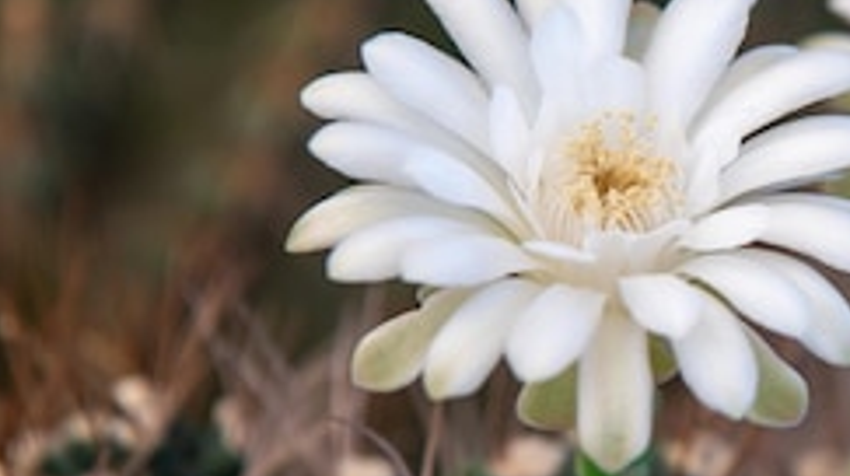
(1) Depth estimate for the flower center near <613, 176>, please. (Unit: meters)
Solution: 0.281
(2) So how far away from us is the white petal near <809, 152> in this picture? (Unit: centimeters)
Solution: 28.4
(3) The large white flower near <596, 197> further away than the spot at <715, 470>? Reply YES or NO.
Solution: NO
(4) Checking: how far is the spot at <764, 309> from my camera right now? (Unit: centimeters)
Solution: 27.2
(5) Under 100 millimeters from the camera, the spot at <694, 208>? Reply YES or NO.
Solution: NO
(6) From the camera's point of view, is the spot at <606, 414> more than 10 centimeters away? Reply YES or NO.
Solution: YES
